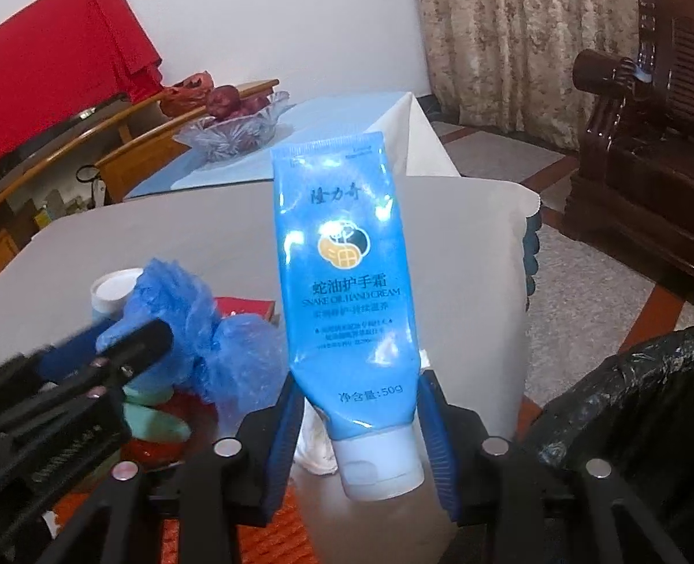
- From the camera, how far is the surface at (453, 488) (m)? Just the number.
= 0.066
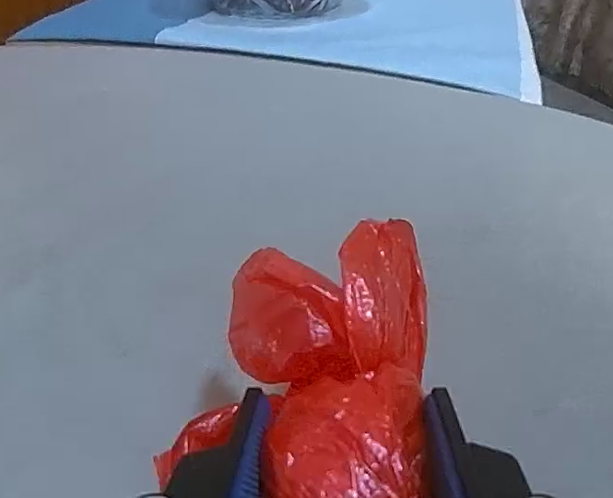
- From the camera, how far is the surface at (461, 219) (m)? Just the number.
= 0.287
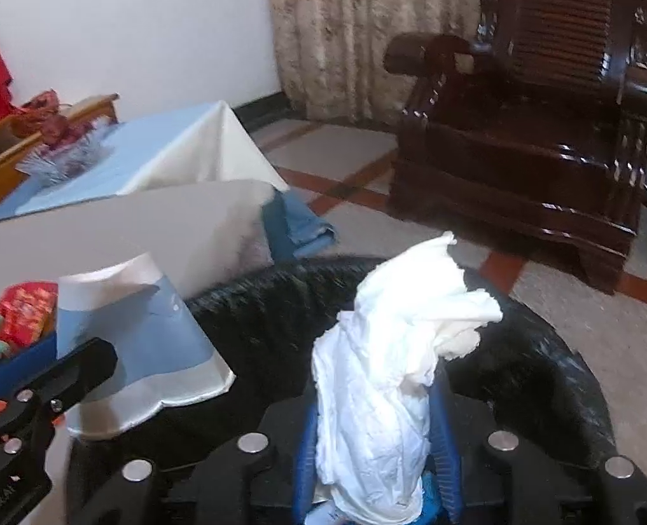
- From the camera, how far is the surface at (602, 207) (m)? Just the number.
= 0.823
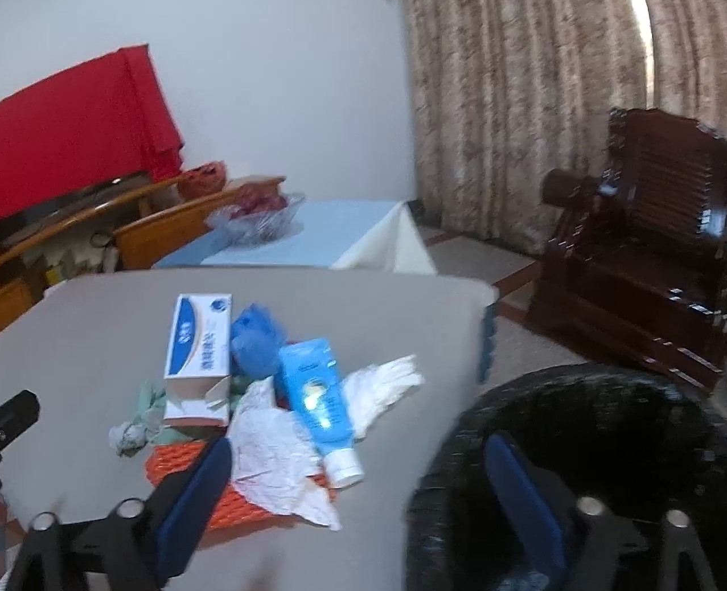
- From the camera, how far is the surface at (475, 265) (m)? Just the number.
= 1.918
